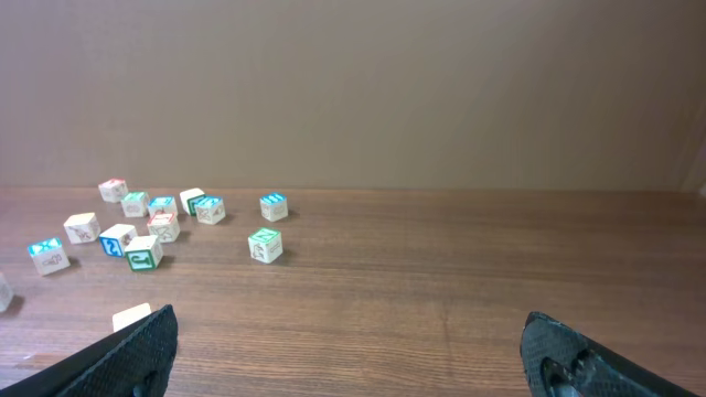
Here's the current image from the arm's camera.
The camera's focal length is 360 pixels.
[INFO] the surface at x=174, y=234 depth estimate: 19 inches.
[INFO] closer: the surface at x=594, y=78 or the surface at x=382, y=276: The surface at x=382, y=276.
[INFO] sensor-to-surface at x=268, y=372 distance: 12 inches.
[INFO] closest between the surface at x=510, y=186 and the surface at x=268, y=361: The surface at x=268, y=361.
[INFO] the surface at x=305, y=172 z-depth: 25 inches.
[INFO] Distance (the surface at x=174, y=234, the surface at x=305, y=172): 9 inches.
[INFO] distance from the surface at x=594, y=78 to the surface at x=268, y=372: 23 inches.
